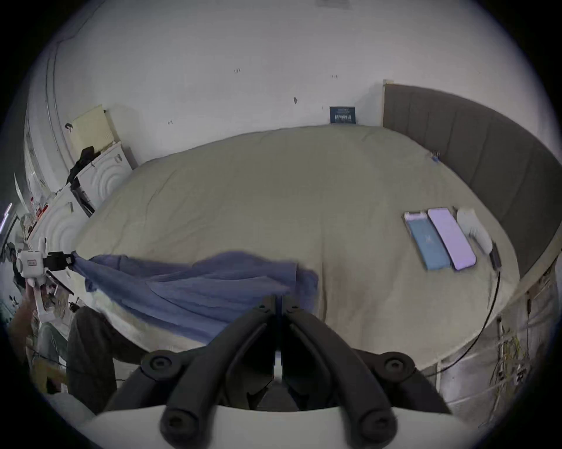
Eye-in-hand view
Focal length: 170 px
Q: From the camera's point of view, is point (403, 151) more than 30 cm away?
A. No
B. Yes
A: B. Yes
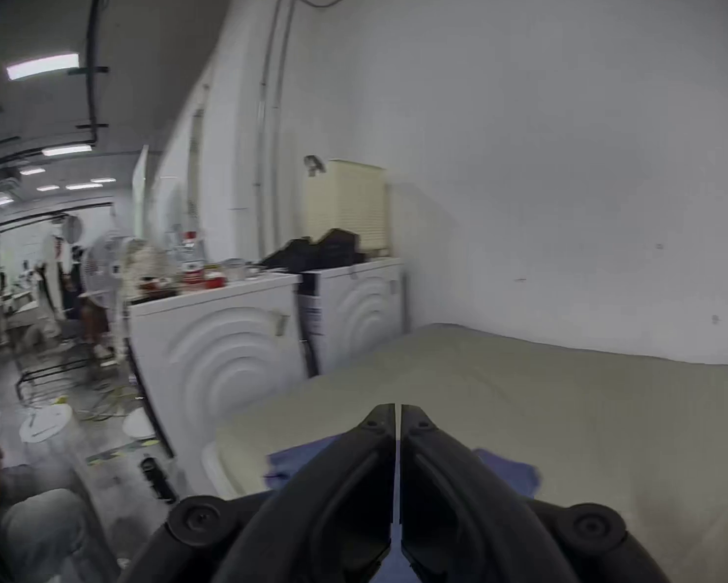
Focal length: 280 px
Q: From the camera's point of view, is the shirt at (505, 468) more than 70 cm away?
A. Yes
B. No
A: B. No
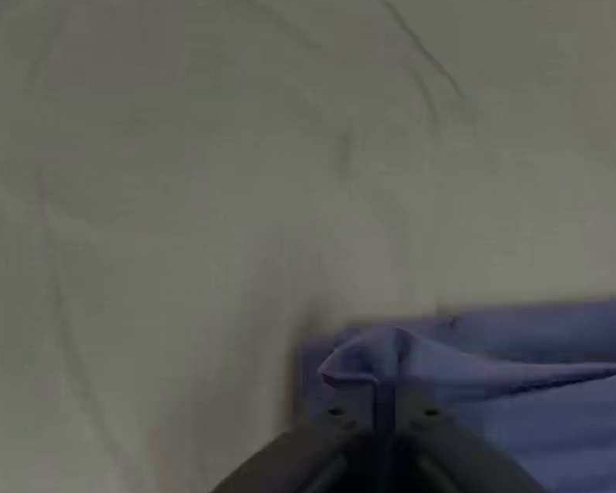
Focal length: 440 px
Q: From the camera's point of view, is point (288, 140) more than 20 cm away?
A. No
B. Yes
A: B. Yes
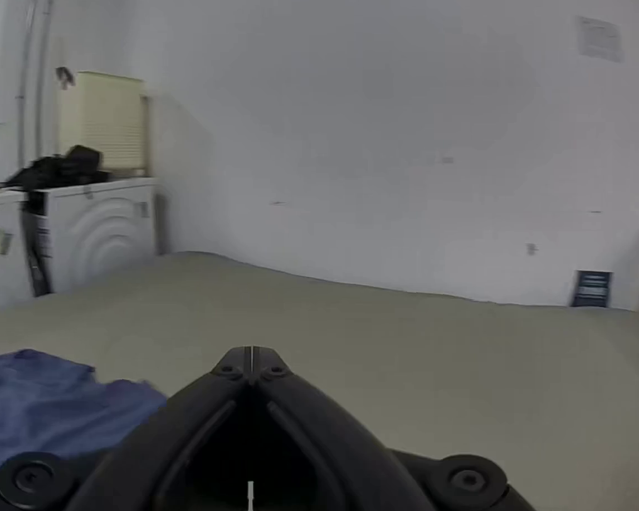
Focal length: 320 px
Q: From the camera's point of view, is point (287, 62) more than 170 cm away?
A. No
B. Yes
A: A. No
